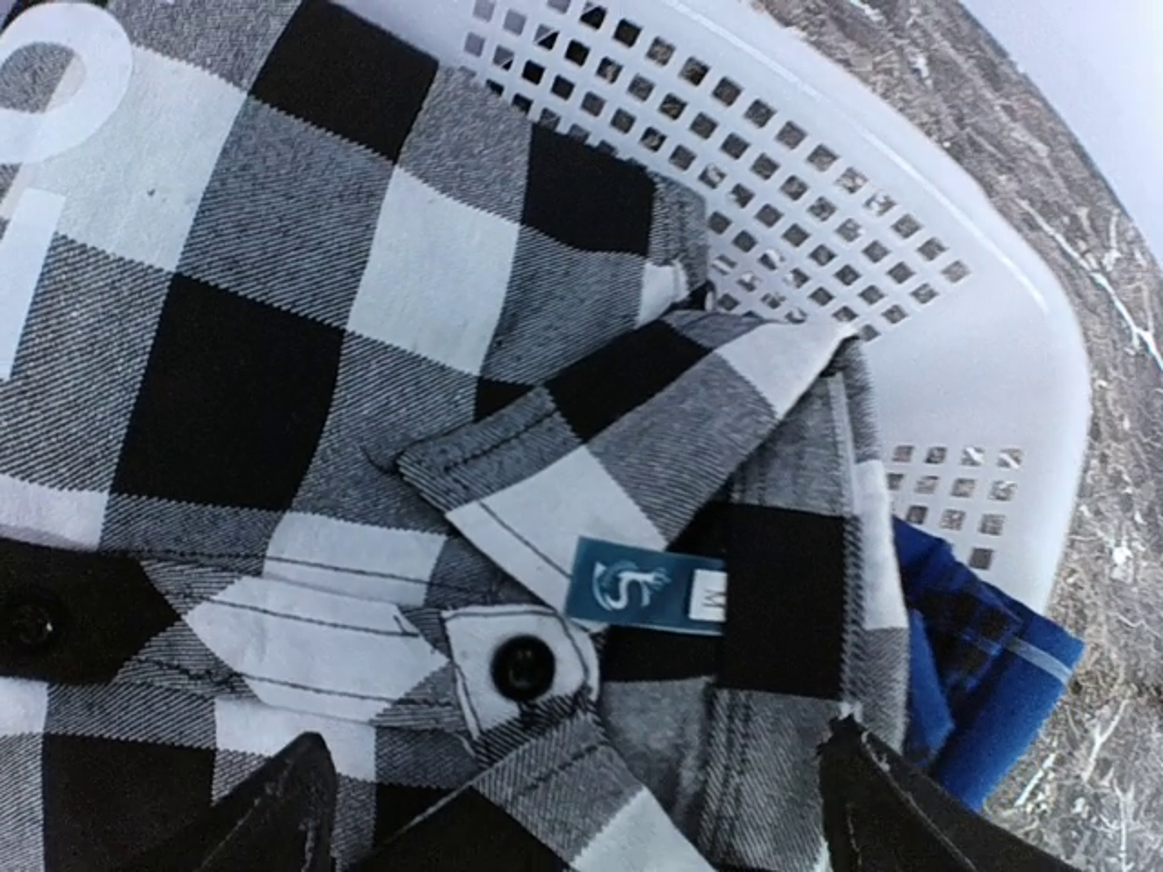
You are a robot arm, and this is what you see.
To drag the cloth located at <346, 353> across to the dark button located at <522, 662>, does it go up or down in the image?
down
When the dark button is moved to the cloth located at <346, 353>, does it go right or left in the photo?
left
At a 2.3 cm opening, is the dark button too wide for the gripper fingers? True or false?
false
